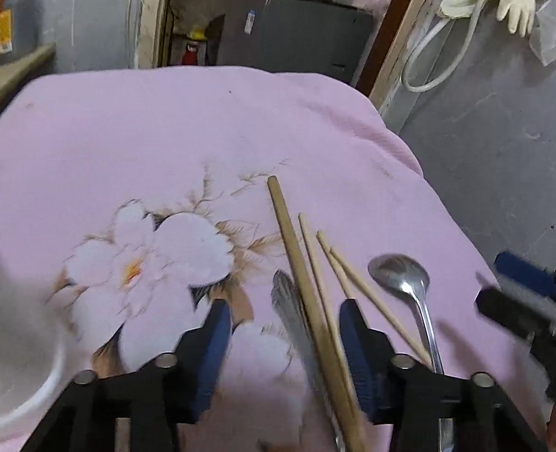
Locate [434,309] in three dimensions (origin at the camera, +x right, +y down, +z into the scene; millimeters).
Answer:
(108, 57, 170)

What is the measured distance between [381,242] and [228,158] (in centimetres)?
13.4

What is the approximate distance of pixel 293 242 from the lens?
18.0cm

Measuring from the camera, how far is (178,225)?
0.165 m

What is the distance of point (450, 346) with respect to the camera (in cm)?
15.2

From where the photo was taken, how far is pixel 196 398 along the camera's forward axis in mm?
65

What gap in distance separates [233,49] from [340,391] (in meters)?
1.315

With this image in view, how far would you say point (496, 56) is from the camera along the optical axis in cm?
49.8

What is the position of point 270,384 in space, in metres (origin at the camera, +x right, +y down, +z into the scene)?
(-0.004, 0.075, 0.120)

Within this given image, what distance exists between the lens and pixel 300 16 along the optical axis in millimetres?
844

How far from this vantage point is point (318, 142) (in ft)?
0.877

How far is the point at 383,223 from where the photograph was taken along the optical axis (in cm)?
21.6

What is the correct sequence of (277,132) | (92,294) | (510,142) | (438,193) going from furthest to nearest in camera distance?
1. (438,193)
2. (510,142)
3. (277,132)
4. (92,294)

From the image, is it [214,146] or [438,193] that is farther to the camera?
[438,193]

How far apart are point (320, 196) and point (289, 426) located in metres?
0.163

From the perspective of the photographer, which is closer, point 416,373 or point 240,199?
point 416,373

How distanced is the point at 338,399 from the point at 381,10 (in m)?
1.270

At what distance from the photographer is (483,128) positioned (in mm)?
601

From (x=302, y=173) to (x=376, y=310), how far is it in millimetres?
125

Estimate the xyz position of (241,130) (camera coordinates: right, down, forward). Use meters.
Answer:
(-0.033, -0.087, 0.250)

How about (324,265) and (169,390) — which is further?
(324,265)

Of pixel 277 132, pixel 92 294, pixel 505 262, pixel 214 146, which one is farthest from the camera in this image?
pixel 277 132

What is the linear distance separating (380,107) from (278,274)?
33.88 inches
